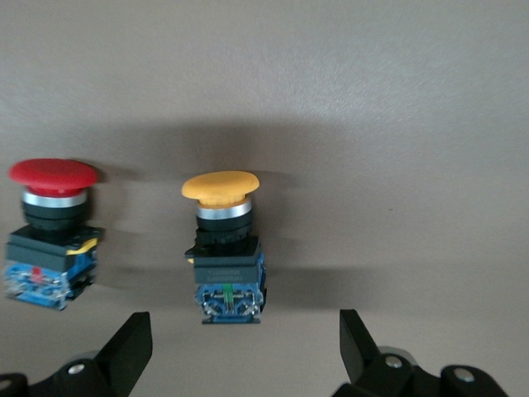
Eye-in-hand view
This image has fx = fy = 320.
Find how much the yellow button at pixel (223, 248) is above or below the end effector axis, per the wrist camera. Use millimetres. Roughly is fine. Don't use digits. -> Up: thirty-three millimetres
